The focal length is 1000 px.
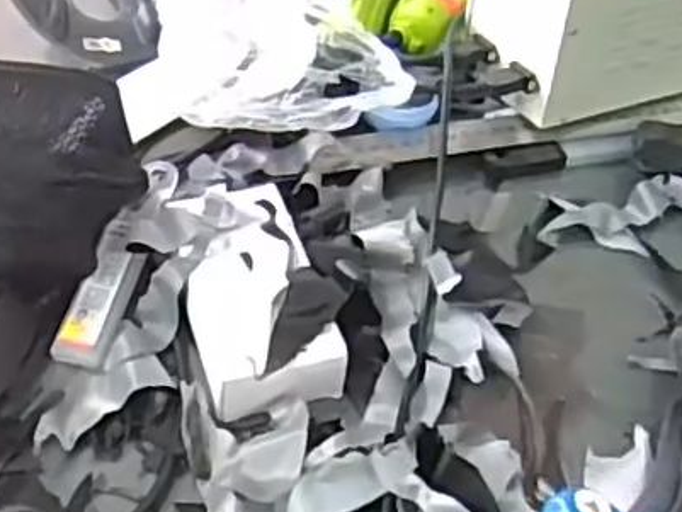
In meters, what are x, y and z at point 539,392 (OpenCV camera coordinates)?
(0.099, 0.068, 0.522)

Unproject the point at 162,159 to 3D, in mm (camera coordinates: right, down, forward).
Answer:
(-102, -55, 562)

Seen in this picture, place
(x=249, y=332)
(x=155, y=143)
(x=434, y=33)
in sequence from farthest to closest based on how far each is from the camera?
(x=434, y=33) > (x=155, y=143) > (x=249, y=332)

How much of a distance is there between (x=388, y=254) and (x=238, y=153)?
109 millimetres

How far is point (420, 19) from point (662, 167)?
17.5 cm

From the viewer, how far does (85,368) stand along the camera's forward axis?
1.594 ft

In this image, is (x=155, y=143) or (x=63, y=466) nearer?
(x=63, y=466)

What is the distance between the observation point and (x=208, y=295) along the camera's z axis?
1.655ft

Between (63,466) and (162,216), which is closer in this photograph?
(63,466)

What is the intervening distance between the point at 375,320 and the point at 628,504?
0.14 meters

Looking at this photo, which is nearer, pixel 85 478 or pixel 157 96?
pixel 85 478

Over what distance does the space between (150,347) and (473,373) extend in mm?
159

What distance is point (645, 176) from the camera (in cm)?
61.5

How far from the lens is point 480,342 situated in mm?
512

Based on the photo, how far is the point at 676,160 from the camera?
624 mm

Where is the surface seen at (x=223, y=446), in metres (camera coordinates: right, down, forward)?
(-0.055, 0.089, 0.470)

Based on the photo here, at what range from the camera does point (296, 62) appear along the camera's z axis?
57.9 cm

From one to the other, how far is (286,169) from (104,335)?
0.499 feet

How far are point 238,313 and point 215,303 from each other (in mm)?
15

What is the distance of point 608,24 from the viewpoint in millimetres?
587

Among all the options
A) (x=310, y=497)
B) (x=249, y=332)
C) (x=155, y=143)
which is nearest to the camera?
(x=310, y=497)

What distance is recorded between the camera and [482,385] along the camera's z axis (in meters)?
0.50

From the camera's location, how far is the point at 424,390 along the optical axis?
0.50 metres
